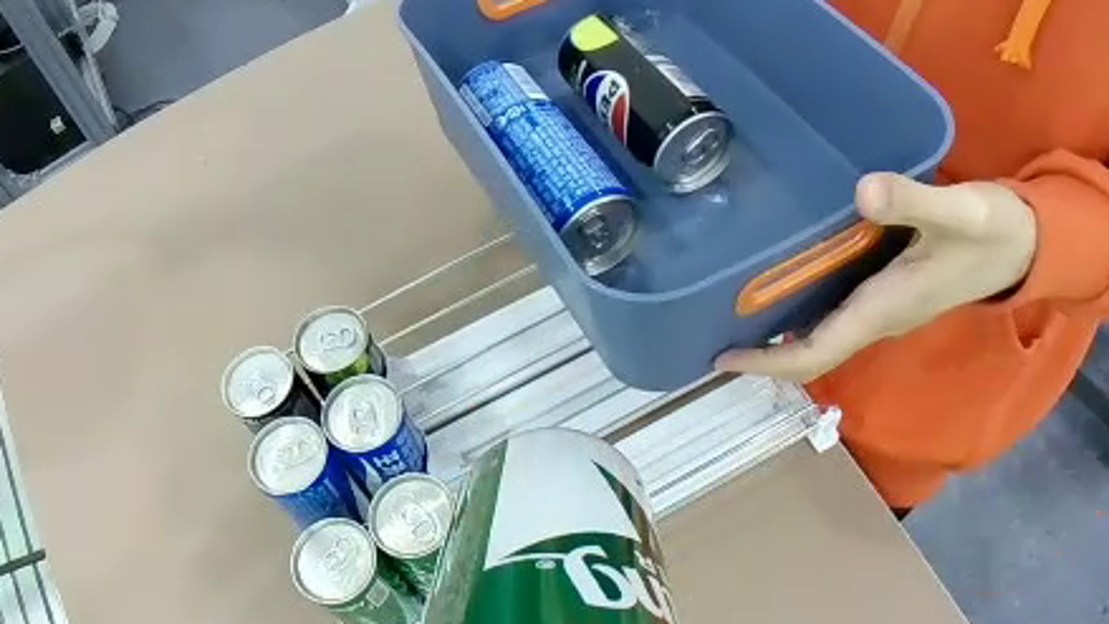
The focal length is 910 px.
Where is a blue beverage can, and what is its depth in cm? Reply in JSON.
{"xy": [296, 468], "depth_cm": 54.2}
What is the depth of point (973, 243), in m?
0.357
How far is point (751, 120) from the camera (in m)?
0.493
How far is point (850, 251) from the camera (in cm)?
38.9
